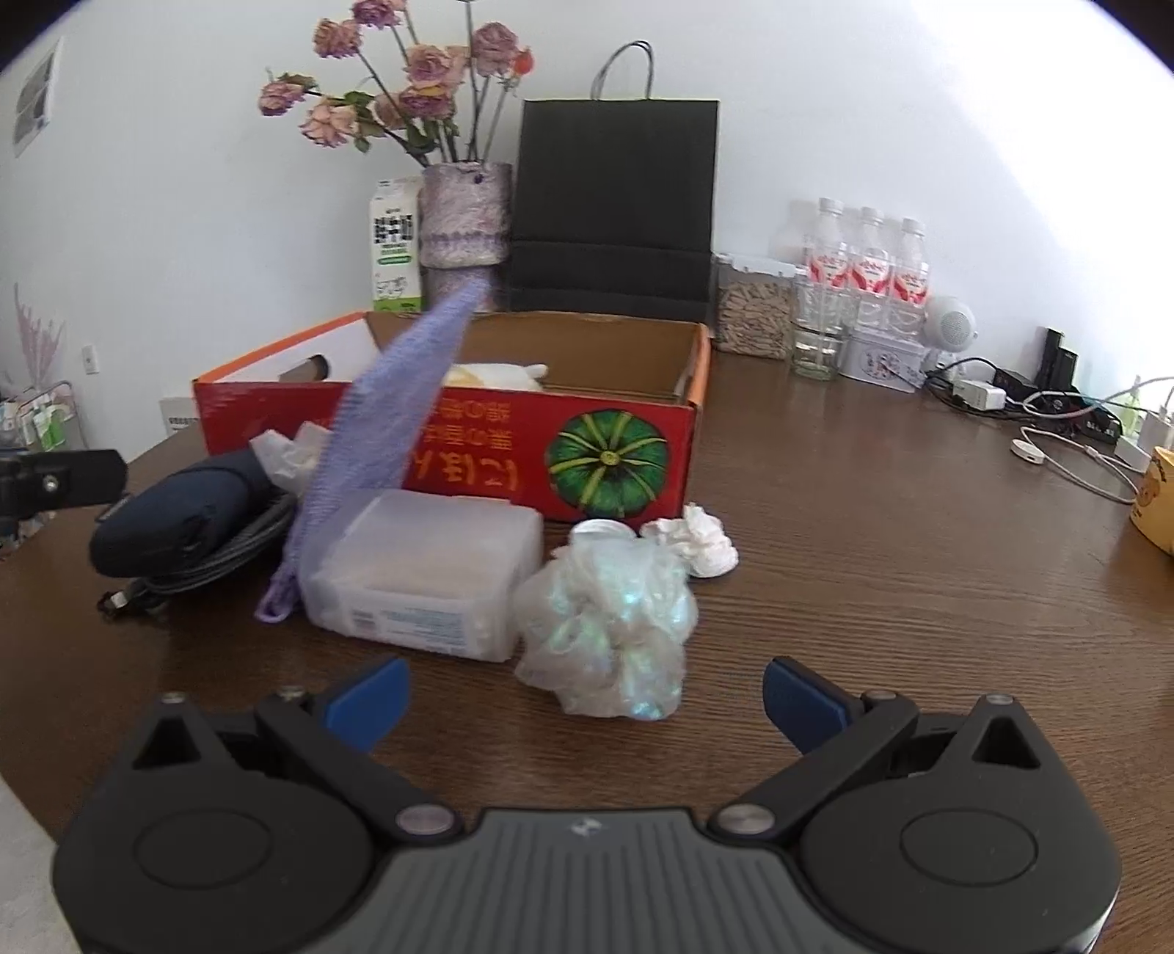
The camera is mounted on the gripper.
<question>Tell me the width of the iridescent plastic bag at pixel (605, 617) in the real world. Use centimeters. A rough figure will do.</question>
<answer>6 cm.</answer>
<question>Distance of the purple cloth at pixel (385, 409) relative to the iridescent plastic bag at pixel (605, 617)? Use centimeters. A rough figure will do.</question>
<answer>10 cm.</answer>
